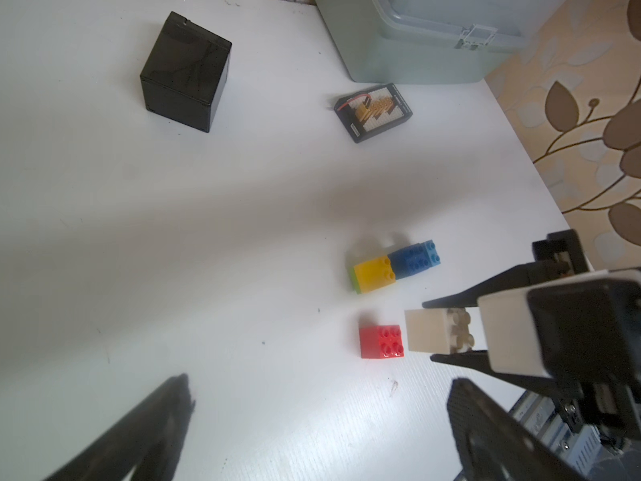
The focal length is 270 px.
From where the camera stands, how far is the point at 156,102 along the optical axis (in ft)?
0.937

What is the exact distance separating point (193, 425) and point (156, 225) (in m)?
0.174

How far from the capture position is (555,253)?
0.168m

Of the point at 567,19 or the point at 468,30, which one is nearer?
the point at 468,30

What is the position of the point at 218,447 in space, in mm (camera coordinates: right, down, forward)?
(-88, 167, 232)

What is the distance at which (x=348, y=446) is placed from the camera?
0.905ft

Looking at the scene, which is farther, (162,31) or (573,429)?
(573,429)

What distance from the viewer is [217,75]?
0.295 metres

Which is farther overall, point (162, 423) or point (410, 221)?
point (410, 221)

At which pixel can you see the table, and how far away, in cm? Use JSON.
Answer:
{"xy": [103, 208], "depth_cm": 25.2}

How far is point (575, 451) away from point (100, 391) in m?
0.606

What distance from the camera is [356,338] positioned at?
31.6cm

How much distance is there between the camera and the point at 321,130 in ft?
1.302

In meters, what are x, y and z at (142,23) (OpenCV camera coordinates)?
(-0.222, -0.253, 0.331)

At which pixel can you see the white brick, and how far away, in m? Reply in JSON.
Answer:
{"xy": [428, 338], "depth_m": 0.215}

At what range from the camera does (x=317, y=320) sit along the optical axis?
30.3 cm

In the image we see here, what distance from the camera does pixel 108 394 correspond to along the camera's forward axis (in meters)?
0.214

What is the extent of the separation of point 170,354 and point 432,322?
8.88 inches

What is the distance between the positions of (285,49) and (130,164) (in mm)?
291
